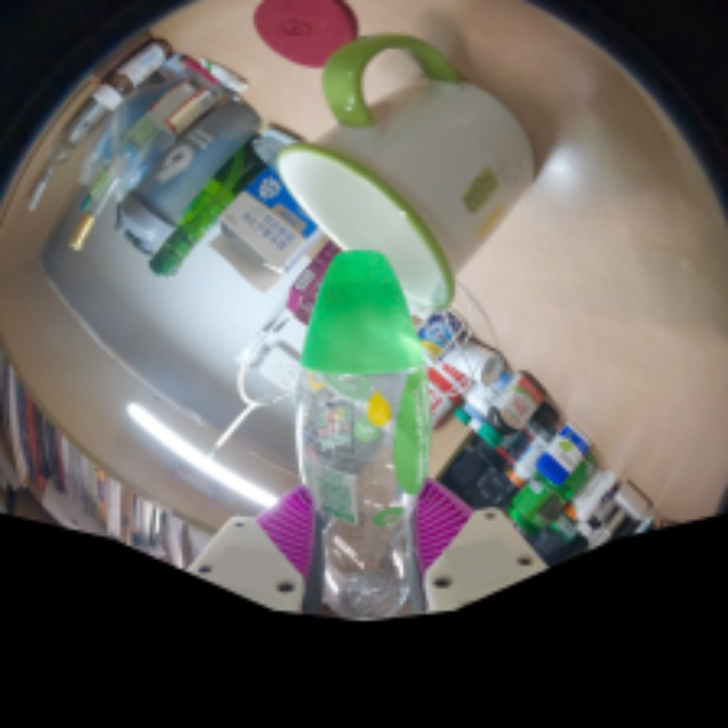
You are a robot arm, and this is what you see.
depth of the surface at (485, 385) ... 0.406 metres.
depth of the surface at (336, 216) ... 0.147 metres.
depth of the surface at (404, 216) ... 0.072 metres.
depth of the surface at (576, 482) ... 0.350 metres.
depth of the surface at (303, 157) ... 0.079 metres.
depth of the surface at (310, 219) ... 0.316 metres.
